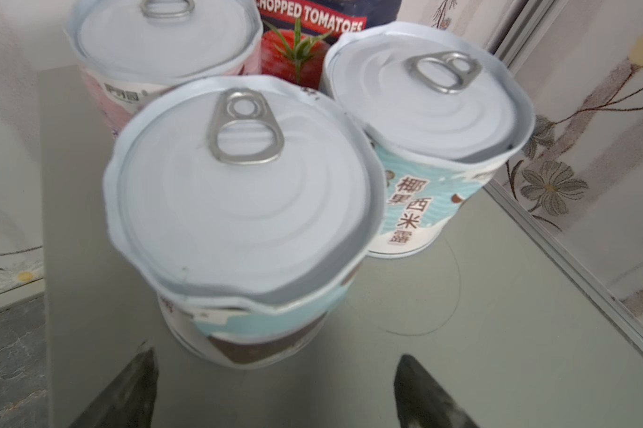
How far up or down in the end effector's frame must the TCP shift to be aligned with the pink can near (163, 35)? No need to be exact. 8 cm up
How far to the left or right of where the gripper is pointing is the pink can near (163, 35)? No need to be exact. 4 cm to the left
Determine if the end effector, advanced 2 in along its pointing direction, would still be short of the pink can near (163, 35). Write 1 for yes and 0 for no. 1
